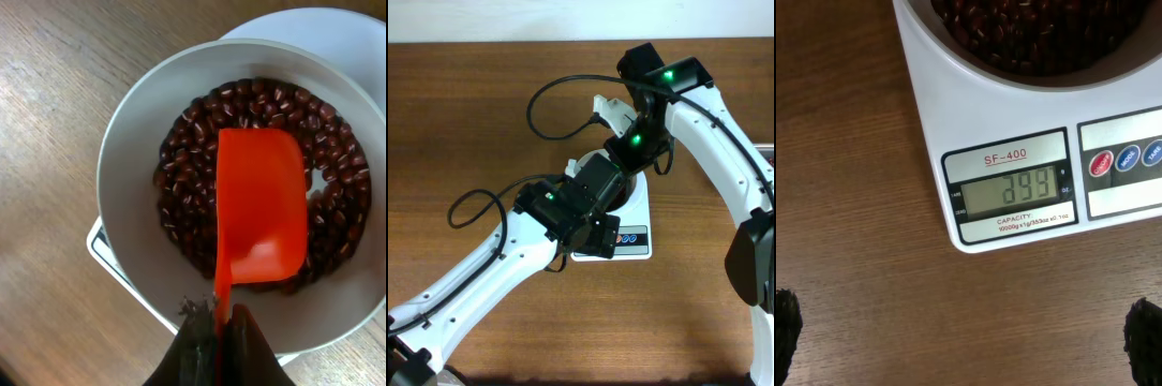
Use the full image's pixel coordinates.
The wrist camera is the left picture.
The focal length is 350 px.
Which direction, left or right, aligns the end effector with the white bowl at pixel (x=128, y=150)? Left.
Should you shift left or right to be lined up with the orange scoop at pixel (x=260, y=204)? Right.
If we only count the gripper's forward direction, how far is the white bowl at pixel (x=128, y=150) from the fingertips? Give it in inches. 2.7 in.
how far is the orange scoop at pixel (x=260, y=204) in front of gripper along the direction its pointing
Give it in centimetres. 2.6 cm.
